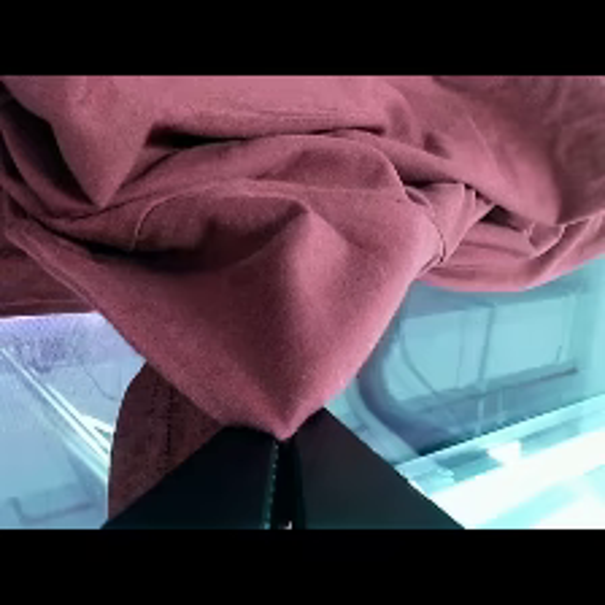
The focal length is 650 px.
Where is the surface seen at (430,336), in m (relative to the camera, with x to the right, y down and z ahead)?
(0.100, 0.016, 0.436)

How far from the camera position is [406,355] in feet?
1.399

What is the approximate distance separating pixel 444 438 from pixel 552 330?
136mm

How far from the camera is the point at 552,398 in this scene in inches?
21.23

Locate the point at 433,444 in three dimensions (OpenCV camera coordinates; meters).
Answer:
(0.108, 0.094, 0.463)

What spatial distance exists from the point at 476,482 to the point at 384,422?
116 mm

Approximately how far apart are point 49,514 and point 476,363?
1.009 feet

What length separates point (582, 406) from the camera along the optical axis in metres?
0.567

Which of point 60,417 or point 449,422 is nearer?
point 60,417

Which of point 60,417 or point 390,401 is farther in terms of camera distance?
point 390,401

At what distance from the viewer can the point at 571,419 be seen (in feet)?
1.841

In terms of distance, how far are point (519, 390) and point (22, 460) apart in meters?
0.375

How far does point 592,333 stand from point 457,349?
173 millimetres

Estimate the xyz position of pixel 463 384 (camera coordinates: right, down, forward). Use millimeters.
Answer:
(131, 52, 470)

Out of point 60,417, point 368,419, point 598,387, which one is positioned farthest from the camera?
point 598,387

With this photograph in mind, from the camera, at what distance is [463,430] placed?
479 mm

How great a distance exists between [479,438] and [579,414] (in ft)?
0.442

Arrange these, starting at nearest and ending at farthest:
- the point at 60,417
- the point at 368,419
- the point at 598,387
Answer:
the point at 60,417 → the point at 368,419 → the point at 598,387

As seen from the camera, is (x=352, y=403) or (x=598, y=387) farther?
(x=598, y=387)

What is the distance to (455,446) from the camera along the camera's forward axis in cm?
47.6

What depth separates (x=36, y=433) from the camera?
0.967 feet

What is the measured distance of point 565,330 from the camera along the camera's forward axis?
53.0cm

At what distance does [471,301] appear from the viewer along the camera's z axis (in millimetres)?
453
